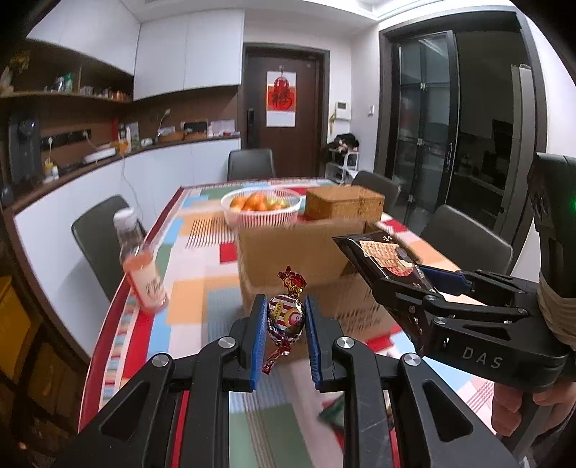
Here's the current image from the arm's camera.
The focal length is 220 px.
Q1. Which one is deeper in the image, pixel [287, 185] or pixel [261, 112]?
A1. pixel [261, 112]

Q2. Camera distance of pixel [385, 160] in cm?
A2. 187

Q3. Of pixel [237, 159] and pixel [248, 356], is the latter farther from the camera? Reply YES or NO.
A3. NO

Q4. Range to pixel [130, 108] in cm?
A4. 154

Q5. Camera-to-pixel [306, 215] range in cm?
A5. 78

